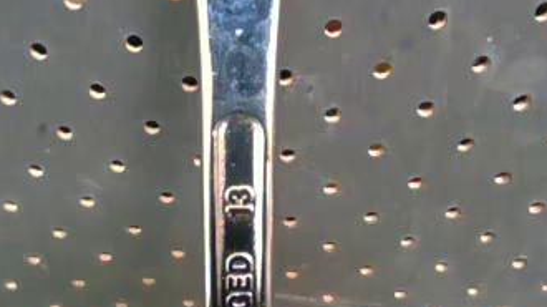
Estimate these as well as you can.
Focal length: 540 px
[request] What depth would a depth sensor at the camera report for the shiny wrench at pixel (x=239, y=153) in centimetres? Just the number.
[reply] 7.7
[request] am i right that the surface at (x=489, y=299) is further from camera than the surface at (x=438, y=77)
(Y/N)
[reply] Y
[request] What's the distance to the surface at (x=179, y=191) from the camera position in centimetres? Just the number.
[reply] 16.7
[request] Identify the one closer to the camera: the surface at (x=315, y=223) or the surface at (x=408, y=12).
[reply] surface at (x=408, y=12)
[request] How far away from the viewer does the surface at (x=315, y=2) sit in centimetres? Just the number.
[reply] 13.5
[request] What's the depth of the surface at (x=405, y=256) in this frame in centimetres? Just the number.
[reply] 18.8
